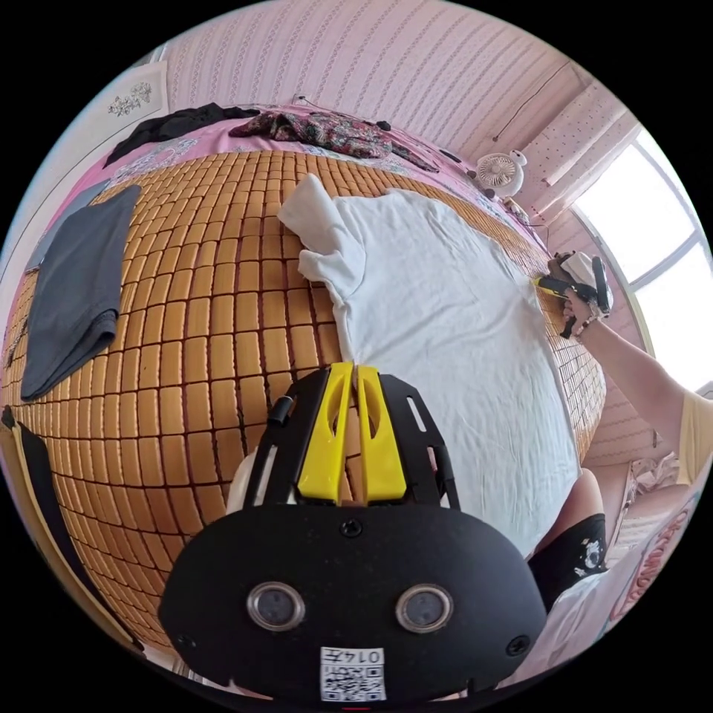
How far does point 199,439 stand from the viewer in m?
0.116

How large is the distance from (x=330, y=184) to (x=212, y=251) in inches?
9.10

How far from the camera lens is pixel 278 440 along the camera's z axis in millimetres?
73

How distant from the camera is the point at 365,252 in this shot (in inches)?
8.74

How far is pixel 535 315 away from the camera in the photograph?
0.352 m

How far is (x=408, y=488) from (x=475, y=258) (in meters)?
0.402

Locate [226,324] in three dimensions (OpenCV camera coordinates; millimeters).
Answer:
(-109, -31, 149)

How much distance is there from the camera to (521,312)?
333 mm

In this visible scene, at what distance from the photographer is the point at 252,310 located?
0.525 ft

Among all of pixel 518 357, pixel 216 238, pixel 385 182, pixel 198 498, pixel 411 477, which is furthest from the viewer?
pixel 385 182

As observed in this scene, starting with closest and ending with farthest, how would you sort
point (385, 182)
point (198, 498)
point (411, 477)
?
point (411, 477) → point (198, 498) → point (385, 182)

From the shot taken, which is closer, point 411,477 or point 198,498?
point 411,477

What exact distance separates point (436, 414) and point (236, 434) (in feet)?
0.563

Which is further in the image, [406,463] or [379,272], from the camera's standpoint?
[379,272]

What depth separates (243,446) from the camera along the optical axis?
0.417 feet

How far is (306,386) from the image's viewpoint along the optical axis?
0.099m

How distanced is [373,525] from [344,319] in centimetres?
15.5

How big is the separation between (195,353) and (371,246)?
21.9 cm

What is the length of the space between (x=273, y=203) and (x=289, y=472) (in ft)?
0.958

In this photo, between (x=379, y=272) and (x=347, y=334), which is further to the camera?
(x=379, y=272)

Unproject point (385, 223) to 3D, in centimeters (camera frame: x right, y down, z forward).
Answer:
(3.4, -19.8, 26.0)

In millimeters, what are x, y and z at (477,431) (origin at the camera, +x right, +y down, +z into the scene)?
(128, 75, 201)

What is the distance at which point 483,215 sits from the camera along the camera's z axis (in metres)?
0.483
